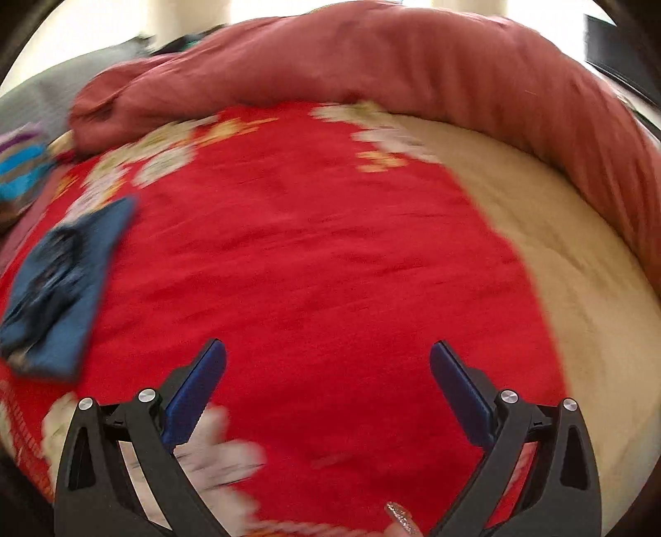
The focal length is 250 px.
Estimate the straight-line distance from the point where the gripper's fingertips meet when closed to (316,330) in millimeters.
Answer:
17

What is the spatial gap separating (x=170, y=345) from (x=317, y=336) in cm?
10.0

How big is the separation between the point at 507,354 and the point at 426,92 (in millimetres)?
493

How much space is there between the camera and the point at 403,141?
30.5cm

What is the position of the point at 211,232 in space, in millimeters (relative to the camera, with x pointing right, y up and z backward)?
(-106, 36, -213)

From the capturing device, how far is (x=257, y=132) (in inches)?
13.84

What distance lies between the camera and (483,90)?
1.027ft

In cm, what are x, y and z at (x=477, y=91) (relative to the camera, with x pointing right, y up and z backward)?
(28.1, 34.1, -32.3)

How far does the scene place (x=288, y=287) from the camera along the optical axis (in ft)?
0.547

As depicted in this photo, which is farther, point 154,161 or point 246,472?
point 154,161

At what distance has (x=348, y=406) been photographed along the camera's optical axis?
11.4 cm

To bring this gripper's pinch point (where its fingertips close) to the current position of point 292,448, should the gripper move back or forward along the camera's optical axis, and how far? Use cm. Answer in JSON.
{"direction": "back", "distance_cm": 2.7}

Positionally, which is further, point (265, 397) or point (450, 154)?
point (450, 154)

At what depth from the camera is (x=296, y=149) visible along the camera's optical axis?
302 millimetres

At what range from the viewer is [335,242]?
7.46 inches

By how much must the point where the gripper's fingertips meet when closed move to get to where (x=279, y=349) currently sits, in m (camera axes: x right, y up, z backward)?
(-0.029, -0.008, -0.010)

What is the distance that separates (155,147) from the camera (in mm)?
373

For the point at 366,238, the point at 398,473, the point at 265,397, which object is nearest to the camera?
the point at 398,473

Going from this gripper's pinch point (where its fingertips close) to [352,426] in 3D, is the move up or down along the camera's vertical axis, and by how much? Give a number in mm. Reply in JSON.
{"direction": "down", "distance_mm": 39}

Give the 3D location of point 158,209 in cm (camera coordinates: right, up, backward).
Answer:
(-20.2, 7.5, -24.7)

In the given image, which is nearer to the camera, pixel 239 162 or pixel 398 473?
pixel 398 473

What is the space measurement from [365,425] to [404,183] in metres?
0.214

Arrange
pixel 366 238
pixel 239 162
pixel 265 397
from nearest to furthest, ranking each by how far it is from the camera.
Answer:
pixel 265 397
pixel 366 238
pixel 239 162

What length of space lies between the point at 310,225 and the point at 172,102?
53.6cm

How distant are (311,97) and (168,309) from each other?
0.467m

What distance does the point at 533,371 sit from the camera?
0.359 ft

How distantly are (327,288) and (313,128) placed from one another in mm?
293
